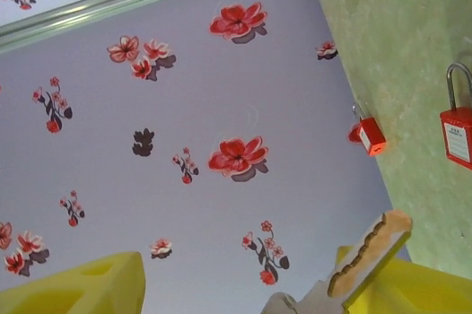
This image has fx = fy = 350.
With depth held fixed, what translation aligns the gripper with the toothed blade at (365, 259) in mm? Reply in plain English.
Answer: In its own frame, the gripper should go toward the toothed blade at (365, 259) by 28 mm right and 13 mm up.
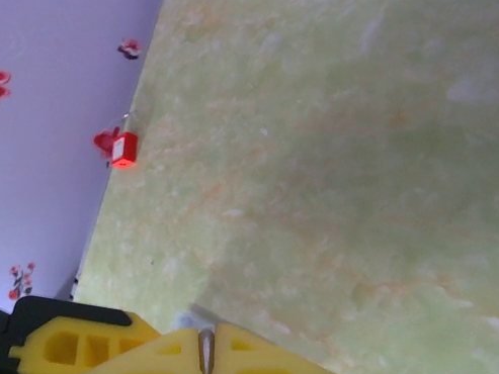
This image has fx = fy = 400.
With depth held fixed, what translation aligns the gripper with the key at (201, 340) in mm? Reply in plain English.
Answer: In its own frame, the gripper should go toward the key at (201, 340) by 1 mm left and 9 mm up.
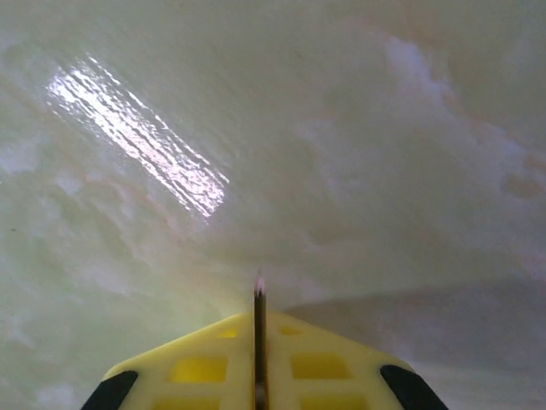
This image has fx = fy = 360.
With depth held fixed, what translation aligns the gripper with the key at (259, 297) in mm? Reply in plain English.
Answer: In its own frame, the gripper should go toward the key at (259, 297) by 0 mm right and 10 mm up.
